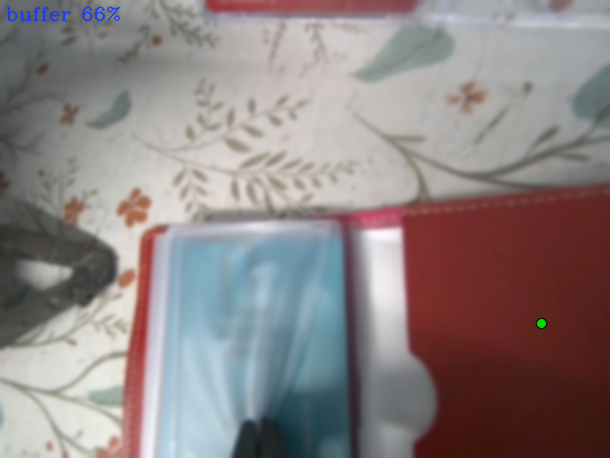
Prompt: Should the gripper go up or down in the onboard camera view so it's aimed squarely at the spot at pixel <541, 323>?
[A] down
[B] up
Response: B

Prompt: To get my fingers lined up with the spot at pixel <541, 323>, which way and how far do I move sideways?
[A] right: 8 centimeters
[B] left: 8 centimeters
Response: A

